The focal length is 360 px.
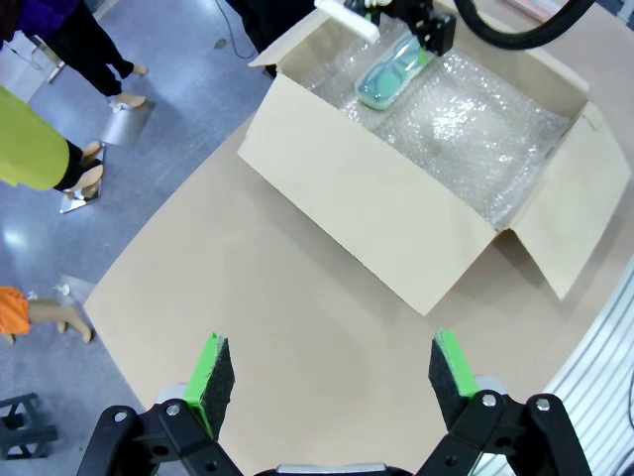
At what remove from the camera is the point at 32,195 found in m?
1.864

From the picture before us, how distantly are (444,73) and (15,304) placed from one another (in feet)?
5.866

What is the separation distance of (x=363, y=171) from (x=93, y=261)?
1.725m

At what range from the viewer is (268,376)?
17.80 inches

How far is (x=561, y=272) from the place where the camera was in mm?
352

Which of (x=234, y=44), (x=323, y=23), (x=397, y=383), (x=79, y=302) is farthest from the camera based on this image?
(x=234, y=44)

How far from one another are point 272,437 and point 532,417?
0.430m

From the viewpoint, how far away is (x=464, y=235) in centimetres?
36.2

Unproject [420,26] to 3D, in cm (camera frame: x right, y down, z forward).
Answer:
(12.8, -26.7, 37.3)

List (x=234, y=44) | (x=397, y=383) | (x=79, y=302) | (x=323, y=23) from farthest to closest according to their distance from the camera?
1. (x=234, y=44)
2. (x=79, y=302)
3. (x=323, y=23)
4. (x=397, y=383)

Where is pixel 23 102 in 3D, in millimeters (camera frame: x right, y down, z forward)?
(-1249, -600, 1070)

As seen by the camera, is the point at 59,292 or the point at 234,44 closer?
the point at 59,292

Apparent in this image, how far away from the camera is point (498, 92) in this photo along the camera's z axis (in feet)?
1.563

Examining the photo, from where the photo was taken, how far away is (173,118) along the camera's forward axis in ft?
5.724

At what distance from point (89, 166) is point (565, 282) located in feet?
7.044

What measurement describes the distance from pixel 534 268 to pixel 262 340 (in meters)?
0.380

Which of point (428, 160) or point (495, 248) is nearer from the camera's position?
point (495, 248)

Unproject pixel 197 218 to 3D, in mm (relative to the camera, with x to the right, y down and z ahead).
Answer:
(-180, -38, 524)

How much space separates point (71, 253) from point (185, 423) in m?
2.056

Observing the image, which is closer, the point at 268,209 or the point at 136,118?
the point at 268,209

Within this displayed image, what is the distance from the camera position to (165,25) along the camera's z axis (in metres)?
1.996

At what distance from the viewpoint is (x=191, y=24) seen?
193.3cm

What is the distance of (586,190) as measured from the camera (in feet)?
1.168
